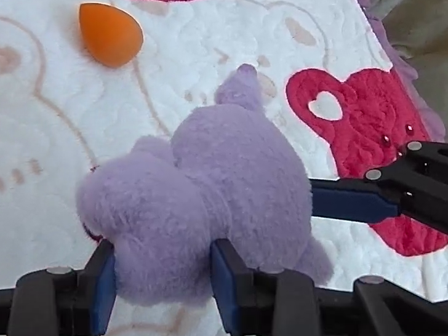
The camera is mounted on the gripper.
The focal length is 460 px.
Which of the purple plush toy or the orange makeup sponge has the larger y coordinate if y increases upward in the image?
The orange makeup sponge
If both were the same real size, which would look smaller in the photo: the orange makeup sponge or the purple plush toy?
The orange makeup sponge
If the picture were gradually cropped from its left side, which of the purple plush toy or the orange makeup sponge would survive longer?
The purple plush toy
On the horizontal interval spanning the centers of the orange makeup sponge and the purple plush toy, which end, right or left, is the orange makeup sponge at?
Left
